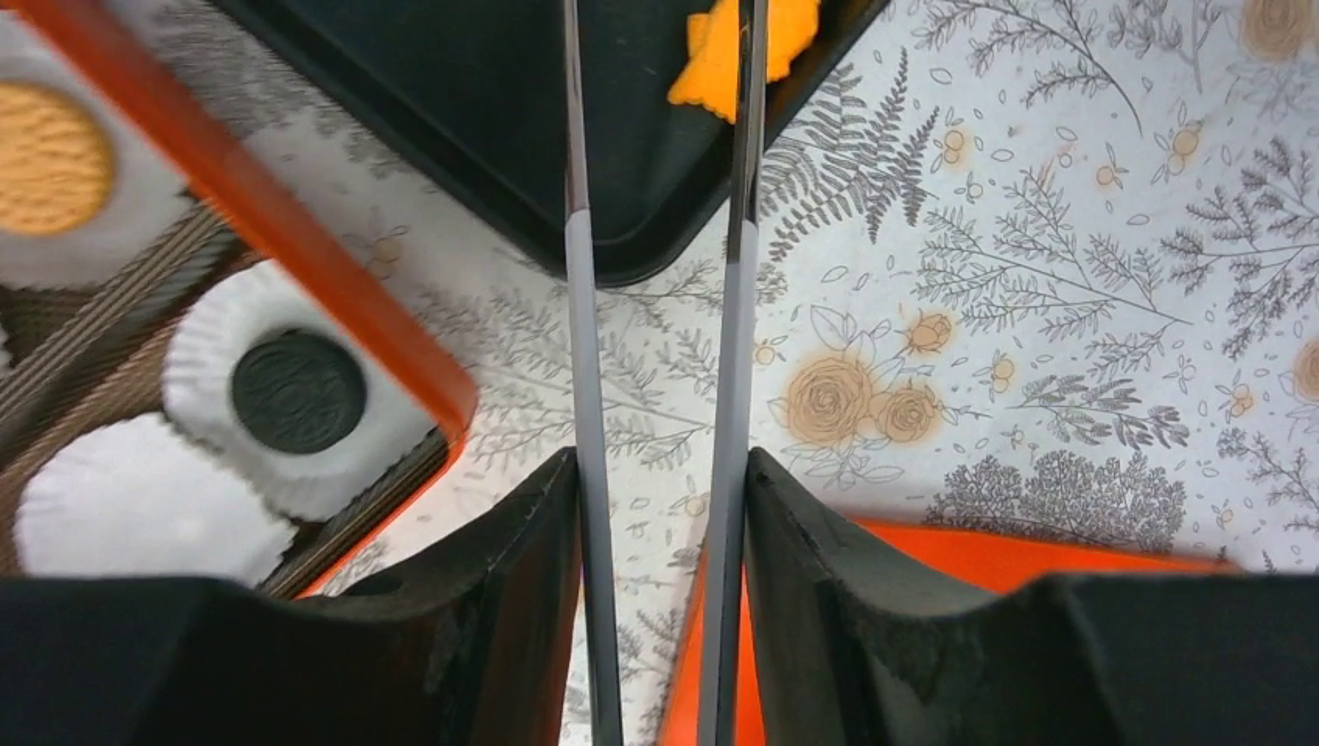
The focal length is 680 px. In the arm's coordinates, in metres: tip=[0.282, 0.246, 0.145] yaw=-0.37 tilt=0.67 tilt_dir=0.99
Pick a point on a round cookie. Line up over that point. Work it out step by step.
Round cookie: at (56, 159)
Going straight down, the gripper lands at: (610, 351)
Offset right in the image: about -0.182 m
Offset up in the image: about 0.074 m
Image right, in the arm's axes = (cos(yaw), sin(yaw)) = (cos(-0.37), sin(-0.37)) = (0.932, -0.362)
Image up, in the arm's axes = (-sin(yaw), cos(yaw)) = (0.362, 0.932)
Move = offset right * image right + offset up * image up = -0.182 * (0.932, -0.362) + 0.074 * (0.362, 0.932) = (-0.143, 0.135) m
Goal = tip + move = (0.282, 0.246) + (-0.143, 0.135) = (0.139, 0.381) m
Distance to move = sqrt((-0.143)^2 + 0.135^2) = 0.197 m
Lined up to begin with (within 0.02 m)? 0.197 >= 0.02, so no
